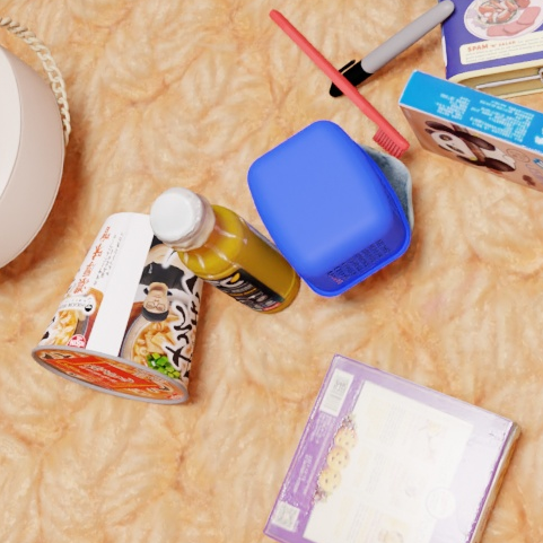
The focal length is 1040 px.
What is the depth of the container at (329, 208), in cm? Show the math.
Edges: (287, 139), (374, 274)
True span: about 11.9 cm
Span in the image = sqrt((374 - 287)^2 + (274 - 139)^2) = 161 px
Distance from the camera = focal length * true span / span in the image = 1040 * 11.9 / 161 = 76.9 cm
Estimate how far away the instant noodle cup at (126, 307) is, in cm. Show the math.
Edges: (147, 215), (60, 375)
True span: about 14.4 cm
Span in the image = sqrt((147 - 60)^2 + (375 - 215)^2) = 182 px
Distance from the camera = focal length * true span / span in the image = 1040 * 14.4 / 182 = 82.3 cm
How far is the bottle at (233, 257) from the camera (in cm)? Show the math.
Edges: (157, 197), (289, 305)
True span: about 12.6 cm
Span in the image = sqrt((289 - 157)^2 + (305 - 197)^2) = 171 px
Distance from the camera = focal length * true span / span in the image = 1040 * 12.6 / 171 = 76.6 cm
